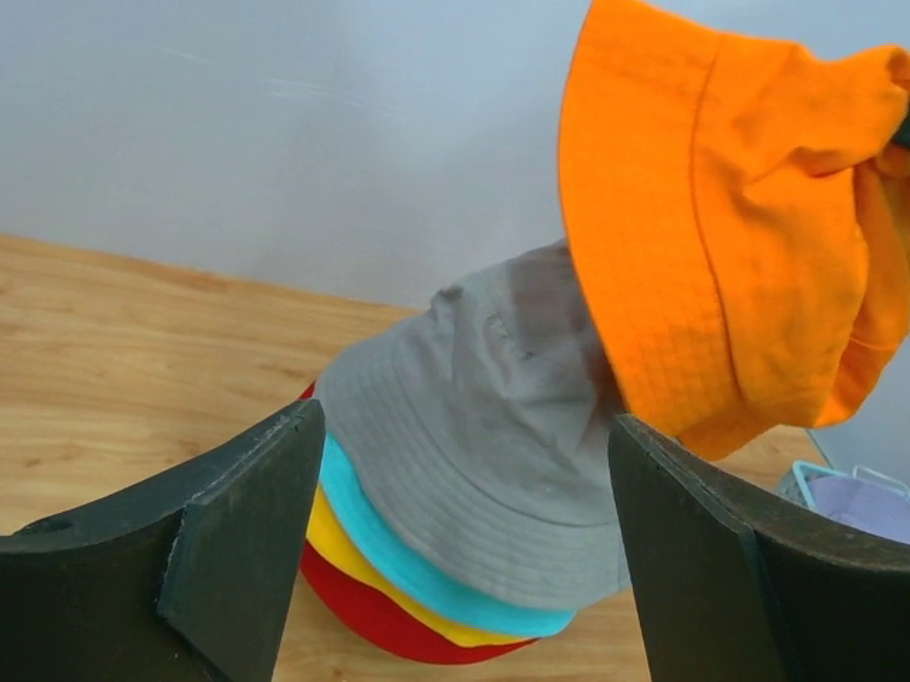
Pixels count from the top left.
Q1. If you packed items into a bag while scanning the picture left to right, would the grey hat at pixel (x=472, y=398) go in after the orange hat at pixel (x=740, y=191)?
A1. no

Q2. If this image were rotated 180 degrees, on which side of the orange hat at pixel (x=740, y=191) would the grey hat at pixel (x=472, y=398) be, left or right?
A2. right

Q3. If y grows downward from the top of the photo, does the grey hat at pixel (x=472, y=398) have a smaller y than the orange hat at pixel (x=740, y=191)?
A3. no

